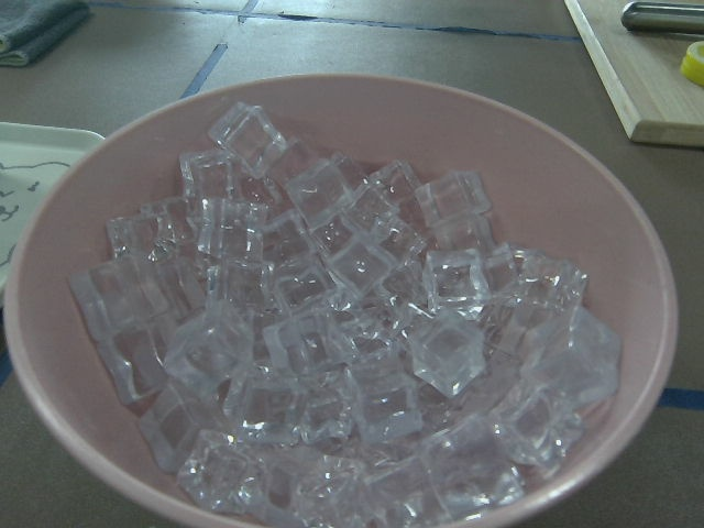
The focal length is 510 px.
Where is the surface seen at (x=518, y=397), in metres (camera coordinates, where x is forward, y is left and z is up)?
(0.160, -0.052, -0.041)

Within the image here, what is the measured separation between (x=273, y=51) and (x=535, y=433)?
42.2 cm

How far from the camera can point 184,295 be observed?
0.640 feet

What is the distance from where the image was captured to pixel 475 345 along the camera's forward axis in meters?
0.194

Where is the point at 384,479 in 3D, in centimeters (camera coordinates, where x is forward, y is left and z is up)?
(14.2, -0.9, -5.9)

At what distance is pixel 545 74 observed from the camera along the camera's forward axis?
448mm

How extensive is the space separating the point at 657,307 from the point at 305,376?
0.396ft

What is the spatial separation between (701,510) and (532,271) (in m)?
0.113

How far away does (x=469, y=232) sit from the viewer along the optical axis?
22.8cm

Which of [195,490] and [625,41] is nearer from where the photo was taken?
[195,490]

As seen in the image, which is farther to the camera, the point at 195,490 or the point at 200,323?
the point at 200,323

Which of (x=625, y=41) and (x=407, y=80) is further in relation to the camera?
(x=625, y=41)

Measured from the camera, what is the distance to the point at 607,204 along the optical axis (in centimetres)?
19.4

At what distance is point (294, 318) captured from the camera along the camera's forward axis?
201 millimetres

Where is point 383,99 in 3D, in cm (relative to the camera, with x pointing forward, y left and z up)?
(23.9, -1.4, 7.8)

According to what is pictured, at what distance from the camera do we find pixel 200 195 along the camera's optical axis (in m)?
0.216

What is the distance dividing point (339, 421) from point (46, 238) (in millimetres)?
115

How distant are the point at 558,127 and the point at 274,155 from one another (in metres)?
0.255

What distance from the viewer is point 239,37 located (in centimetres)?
48.4

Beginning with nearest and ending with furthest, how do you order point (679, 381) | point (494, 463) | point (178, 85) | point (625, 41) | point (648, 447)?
point (494, 463) < point (648, 447) < point (679, 381) < point (178, 85) < point (625, 41)

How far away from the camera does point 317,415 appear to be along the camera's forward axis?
0.180 metres

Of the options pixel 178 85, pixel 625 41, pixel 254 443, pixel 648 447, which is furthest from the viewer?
pixel 625 41

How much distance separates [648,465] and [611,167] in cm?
21.7
